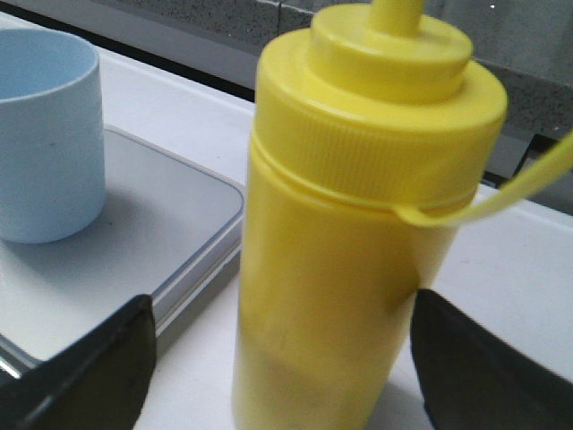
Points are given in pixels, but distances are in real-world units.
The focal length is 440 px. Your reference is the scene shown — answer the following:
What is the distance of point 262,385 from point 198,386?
0.230ft

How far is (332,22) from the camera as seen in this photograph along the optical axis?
102 millimetres

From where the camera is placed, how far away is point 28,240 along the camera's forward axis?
21.7cm

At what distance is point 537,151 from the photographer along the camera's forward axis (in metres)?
0.347

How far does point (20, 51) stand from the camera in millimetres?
216

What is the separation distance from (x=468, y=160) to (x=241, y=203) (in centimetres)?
18.0

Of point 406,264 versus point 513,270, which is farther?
point 513,270

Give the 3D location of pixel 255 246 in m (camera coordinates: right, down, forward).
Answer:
(-0.008, 0.011, 0.119)

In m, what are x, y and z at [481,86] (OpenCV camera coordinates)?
(0.047, -0.028, 0.107)

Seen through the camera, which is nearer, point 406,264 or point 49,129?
point 406,264

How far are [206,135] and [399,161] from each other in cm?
30.9

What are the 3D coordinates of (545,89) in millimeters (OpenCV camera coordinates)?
(180, -79, 305)

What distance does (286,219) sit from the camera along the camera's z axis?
0.105 m

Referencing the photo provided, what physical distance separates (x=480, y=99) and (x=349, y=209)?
0.039 metres

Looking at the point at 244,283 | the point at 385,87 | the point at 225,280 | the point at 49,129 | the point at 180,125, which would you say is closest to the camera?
the point at 385,87

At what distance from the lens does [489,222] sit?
33.1cm

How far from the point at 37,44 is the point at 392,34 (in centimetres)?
19.3

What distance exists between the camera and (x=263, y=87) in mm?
99

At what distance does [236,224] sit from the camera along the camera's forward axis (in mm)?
250

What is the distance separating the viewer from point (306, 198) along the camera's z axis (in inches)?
3.88

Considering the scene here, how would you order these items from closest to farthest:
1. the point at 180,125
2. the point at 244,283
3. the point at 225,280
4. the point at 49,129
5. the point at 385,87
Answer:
the point at 385,87 < the point at 244,283 < the point at 49,129 < the point at 225,280 < the point at 180,125

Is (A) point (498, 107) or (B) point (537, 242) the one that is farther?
(B) point (537, 242)

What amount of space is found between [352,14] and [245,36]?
1.032 ft
